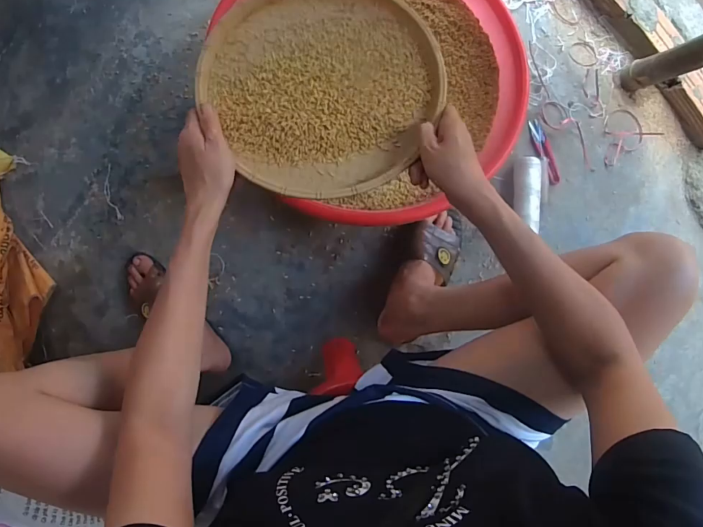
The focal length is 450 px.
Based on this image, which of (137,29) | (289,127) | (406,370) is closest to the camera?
(289,127)

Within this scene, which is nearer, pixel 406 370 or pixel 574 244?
pixel 406 370

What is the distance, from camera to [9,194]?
2.115 ft

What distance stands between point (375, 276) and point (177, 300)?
0.369m

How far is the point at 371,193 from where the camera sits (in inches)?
23.62

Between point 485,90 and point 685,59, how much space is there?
37.0 cm

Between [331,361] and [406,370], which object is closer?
[406,370]

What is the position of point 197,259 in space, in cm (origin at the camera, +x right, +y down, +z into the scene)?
(-14.5, -0.1, 40.4)

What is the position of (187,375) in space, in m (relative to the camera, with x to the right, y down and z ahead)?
(-0.155, 0.111, 0.398)

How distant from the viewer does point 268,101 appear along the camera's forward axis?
0.436 m

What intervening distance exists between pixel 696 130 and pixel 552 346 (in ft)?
2.283

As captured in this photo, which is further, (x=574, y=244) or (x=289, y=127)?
(x=574, y=244)

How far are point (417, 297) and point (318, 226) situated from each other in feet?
0.647

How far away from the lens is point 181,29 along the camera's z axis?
65.4 centimetres

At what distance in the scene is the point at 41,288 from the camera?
639 millimetres

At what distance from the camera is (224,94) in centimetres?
43.9

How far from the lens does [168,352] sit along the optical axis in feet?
1.242

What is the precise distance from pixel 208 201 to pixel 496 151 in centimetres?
39.7

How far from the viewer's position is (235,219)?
0.679 metres

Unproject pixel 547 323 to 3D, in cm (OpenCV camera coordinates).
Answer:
(18.6, 6.2, 39.4)

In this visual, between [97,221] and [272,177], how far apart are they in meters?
0.416

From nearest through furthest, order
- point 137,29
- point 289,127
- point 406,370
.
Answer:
point 289,127
point 406,370
point 137,29

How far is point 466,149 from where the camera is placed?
1.316 ft
